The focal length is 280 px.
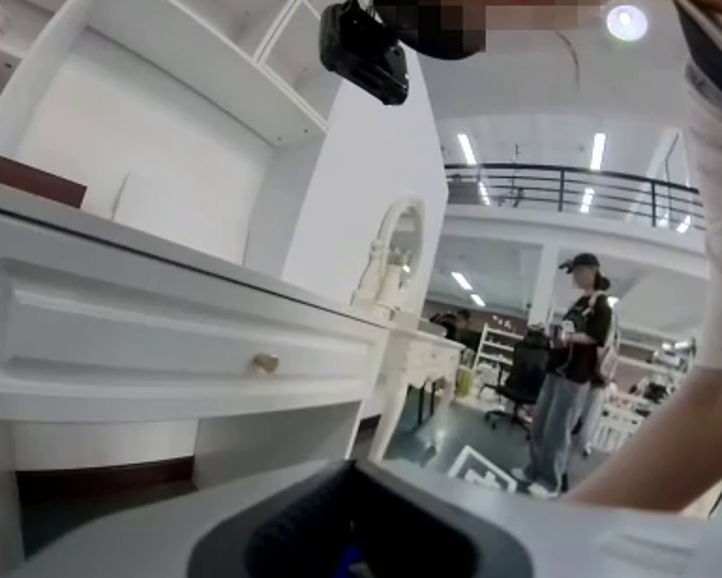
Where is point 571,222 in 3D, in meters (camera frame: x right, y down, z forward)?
(2.884, -0.981, 3.436)

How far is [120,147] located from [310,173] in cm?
52.3

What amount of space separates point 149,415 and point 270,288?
17.7cm

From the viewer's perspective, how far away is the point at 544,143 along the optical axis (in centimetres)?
446.7

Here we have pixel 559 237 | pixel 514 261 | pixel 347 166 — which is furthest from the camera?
pixel 514 261

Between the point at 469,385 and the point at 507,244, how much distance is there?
7.138ft

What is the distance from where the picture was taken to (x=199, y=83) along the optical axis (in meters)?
0.651

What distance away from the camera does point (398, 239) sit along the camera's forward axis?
186.9 centimetres

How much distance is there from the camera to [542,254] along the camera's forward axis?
354.1 cm

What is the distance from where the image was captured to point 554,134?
4.367m

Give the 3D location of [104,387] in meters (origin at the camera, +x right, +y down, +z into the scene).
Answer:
(-0.208, 0.074, 0.169)

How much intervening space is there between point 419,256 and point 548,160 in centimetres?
448.9

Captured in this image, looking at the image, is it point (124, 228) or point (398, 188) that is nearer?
point (124, 228)

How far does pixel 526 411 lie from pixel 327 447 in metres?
3.368

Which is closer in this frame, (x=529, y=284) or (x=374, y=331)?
(x=374, y=331)

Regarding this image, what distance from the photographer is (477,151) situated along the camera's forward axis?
4908 mm

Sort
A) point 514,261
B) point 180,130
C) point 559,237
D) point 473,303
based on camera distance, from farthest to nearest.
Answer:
point 473,303 > point 514,261 > point 559,237 > point 180,130

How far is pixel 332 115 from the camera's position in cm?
83.4

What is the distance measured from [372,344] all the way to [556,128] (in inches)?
236.59

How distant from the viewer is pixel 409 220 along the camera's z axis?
1.891 metres

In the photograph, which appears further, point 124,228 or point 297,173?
point 297,173

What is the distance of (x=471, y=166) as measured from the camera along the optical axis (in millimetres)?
4685

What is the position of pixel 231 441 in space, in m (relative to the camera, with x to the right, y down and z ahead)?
(-0.395, 0.462, 0.732)
